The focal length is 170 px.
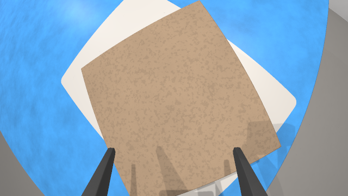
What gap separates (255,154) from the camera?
163mm

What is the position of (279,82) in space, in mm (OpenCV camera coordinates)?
(171, -25, 246)

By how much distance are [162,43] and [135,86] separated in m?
0.059

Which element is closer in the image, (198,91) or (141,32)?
(198,91)

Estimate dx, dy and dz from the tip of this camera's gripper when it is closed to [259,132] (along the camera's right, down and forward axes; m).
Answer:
(0.090, -0.003, 0.039)

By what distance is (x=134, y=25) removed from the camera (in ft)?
1.009

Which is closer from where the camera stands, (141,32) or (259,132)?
(259,132)

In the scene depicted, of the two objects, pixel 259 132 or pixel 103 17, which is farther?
pixel 103 17

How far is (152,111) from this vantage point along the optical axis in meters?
0.189

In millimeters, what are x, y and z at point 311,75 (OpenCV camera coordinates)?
(238, -39, 234)

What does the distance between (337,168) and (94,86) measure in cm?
169.2

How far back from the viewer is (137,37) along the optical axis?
20.4 centimetres

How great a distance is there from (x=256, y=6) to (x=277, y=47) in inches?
3.46

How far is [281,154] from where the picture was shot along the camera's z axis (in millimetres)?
233

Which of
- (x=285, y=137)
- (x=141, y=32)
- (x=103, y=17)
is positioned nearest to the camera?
(x=141, y=32)

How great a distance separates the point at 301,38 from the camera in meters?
0.243

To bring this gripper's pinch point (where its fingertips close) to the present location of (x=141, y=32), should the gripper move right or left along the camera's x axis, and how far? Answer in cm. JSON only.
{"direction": "left", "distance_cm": 4.0}

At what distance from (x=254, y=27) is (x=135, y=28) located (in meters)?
0.216

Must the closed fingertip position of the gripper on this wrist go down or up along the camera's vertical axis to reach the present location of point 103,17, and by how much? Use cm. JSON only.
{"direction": "up", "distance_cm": 21.2}

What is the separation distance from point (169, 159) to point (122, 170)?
6.0 centimetres

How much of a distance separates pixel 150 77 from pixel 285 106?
212mm

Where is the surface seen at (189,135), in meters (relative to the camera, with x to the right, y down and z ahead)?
(0.016, 0.039, 0.179)

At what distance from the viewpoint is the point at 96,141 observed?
29.7 centimetres

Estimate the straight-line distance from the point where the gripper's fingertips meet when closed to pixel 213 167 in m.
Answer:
0.069

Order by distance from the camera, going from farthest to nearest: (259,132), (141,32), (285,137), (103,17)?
(103,17) > (285,137) > (141,32) > (259,132)

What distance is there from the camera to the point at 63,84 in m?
0.328

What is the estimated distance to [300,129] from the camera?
1.009 metres
